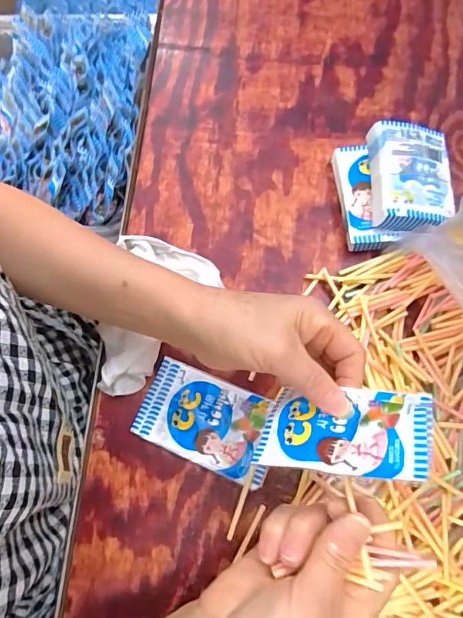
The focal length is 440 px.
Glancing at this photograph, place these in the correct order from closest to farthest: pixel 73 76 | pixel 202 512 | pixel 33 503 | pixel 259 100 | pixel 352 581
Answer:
pixel 33 503
pixel 352 581
pixel 202 512
pixel 259 100
pixel 73 76

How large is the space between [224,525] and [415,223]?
30.2 centimetres

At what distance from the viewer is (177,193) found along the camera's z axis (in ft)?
1.462

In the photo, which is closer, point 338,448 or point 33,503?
point 33,503

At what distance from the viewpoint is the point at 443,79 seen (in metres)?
0.493

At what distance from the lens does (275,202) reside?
0.440 m

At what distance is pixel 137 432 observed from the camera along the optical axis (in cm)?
36.7

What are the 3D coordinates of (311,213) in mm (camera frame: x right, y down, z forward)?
(79, -95, 437)

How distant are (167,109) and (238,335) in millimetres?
319

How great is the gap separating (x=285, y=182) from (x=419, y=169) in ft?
0.414

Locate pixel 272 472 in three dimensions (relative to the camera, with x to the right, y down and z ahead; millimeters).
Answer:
(34, 135, 361)

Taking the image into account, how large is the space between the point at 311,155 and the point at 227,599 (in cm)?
39.7

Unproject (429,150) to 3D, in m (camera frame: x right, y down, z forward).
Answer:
(0.185, -0.148, 0.409)

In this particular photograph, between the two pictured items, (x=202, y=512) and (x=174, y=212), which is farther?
(x=174, y=212)

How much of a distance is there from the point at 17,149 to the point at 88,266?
1.070 ft

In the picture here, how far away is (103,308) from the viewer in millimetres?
315

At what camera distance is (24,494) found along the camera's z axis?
20.5cm

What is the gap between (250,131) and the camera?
46.9 cm

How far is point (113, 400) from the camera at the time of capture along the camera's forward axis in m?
0.379

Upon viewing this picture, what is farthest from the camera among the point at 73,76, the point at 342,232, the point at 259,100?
the point at 73,76

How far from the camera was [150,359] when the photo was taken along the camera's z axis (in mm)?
375

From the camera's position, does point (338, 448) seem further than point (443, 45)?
No

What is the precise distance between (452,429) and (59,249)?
33.6 centimetres
